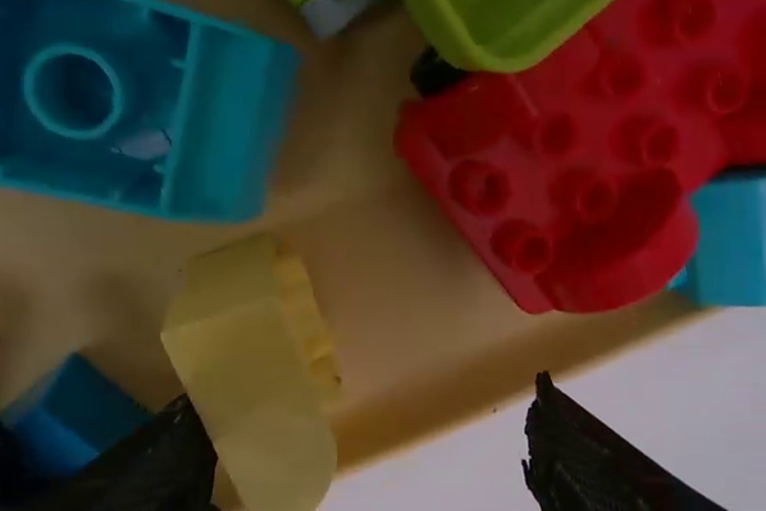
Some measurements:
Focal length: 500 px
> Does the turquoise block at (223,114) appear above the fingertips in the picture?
yes
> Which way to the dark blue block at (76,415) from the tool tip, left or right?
left
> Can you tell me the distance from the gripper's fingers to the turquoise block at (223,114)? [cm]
6.0
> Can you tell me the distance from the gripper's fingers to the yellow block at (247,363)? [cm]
2.7
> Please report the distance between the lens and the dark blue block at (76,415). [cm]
9.7
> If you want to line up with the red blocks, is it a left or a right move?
right
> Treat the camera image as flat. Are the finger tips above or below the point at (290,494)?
above
